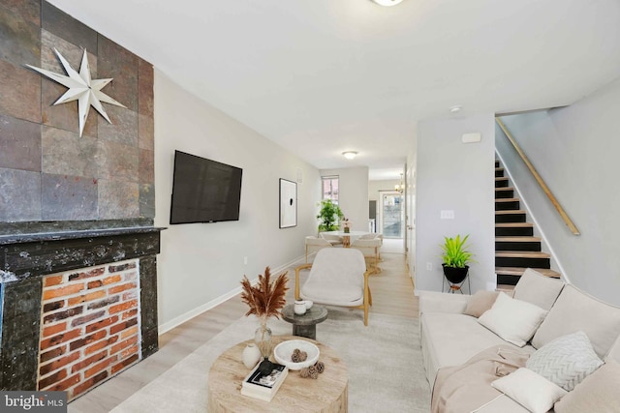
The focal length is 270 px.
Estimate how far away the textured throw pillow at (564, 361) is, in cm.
126.9
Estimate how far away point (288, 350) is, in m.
1.70
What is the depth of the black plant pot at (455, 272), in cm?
345.1
